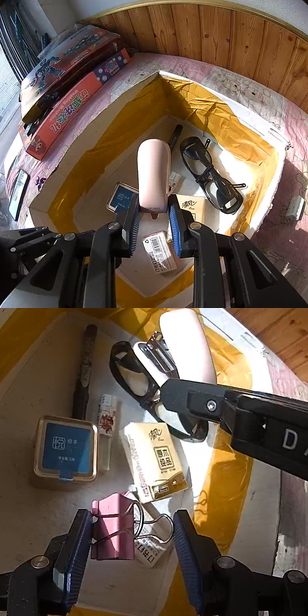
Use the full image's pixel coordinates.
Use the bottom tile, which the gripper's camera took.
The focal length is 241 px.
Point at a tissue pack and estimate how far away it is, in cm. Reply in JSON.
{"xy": [157, 460], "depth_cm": 22.3}
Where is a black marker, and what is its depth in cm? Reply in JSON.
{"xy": [84, 374], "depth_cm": 23.8}
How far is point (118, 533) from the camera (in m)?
0.11
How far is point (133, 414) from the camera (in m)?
0.26
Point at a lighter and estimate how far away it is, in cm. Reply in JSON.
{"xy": [106, 417], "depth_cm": 23.9}
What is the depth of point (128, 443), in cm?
22.7
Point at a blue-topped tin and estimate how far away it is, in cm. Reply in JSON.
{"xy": [66, 449], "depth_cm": 16.9}
